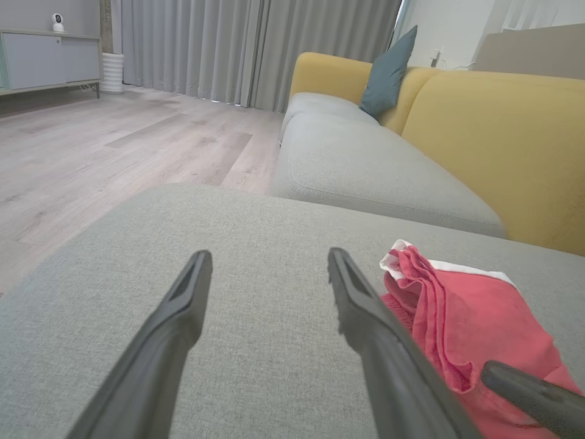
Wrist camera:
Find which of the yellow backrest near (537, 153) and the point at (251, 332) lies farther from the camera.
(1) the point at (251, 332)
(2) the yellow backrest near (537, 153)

2

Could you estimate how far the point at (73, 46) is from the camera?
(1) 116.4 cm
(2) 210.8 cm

2

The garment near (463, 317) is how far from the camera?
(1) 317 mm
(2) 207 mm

2

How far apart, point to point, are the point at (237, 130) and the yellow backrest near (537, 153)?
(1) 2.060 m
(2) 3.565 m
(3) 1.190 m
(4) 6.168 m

1

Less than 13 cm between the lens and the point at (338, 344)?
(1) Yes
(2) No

2

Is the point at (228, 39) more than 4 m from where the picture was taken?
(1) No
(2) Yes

1

